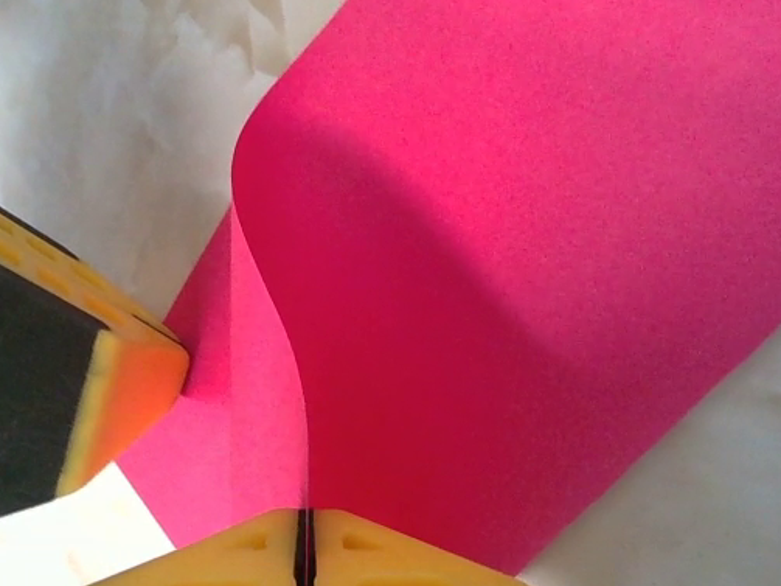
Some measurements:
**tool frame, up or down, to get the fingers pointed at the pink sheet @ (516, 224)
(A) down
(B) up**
B

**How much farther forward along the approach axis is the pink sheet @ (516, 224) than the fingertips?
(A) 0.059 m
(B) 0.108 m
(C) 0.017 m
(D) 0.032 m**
D

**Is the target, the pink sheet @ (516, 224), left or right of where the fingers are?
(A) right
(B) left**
A

